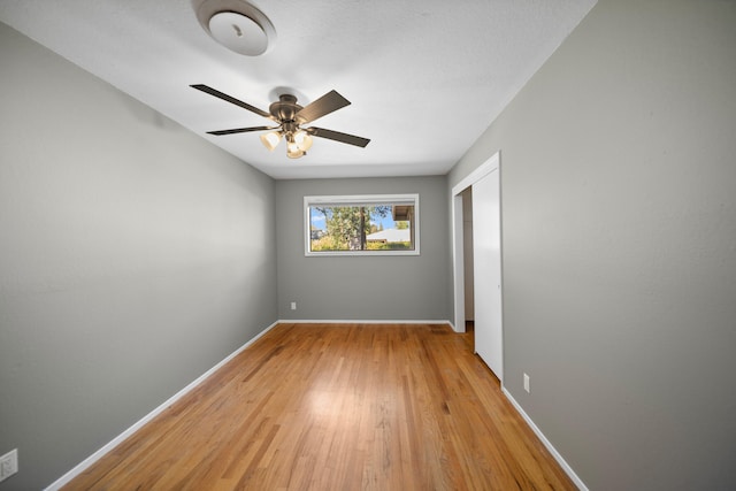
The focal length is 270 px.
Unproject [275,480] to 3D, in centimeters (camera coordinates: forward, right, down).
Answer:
(148, -51, 129)

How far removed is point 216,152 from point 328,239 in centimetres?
208

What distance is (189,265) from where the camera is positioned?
2.49m

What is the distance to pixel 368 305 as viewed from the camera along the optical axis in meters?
4.38

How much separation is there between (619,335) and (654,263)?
36 centimetres

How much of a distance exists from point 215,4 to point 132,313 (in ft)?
6.51

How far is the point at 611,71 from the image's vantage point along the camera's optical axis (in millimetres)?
1174

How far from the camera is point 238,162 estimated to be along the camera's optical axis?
11.0 feet

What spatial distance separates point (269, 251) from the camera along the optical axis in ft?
13.8

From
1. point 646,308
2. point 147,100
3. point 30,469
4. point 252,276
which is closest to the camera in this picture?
point 646,308

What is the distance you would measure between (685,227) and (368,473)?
5.97 ft

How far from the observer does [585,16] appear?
4.25 feet

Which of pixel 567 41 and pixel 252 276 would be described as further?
pixel 252 276

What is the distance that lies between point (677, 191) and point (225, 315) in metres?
3.55

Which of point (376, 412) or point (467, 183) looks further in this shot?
point (467, 183)

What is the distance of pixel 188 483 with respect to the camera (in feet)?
4.82

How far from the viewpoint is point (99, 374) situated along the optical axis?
1.69 m

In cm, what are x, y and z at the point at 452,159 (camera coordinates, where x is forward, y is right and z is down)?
(349, 110, -112)

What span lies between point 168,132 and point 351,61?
5.65 ft

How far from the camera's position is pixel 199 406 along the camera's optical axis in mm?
2193

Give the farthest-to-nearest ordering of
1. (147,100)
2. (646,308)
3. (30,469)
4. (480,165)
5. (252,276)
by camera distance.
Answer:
(252,276), (480,165), (147,100), (30,469), (646,308)

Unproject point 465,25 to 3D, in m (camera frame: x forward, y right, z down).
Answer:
(1.35, 0.49, -1.10)

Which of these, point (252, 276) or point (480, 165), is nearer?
point (480, 165)
